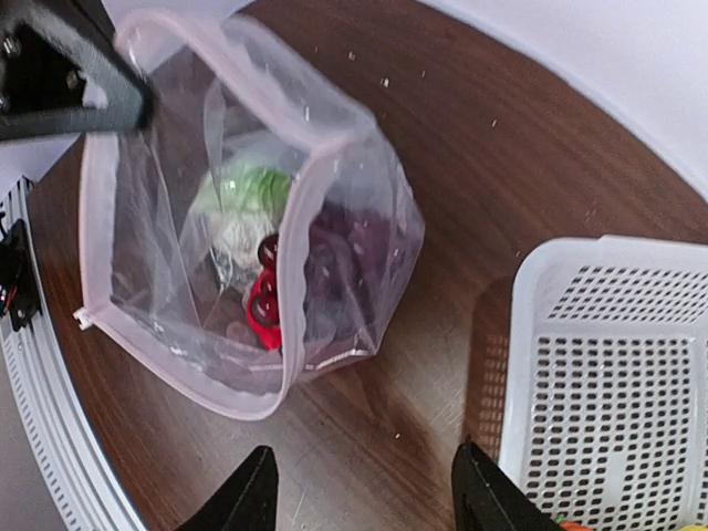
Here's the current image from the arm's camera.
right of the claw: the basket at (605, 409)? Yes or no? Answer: yes
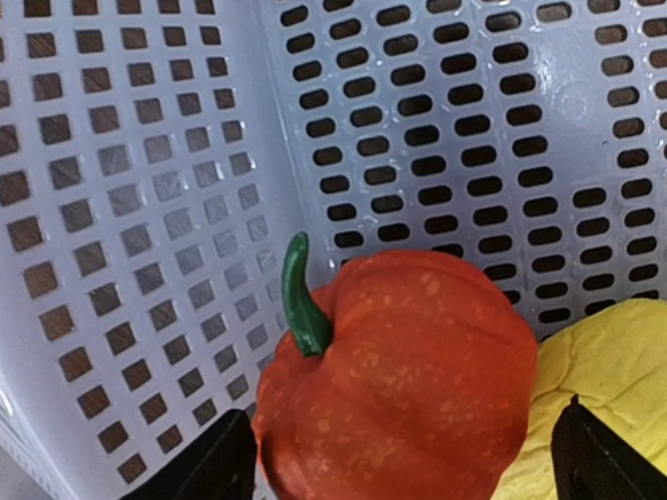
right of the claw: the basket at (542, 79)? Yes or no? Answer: yes
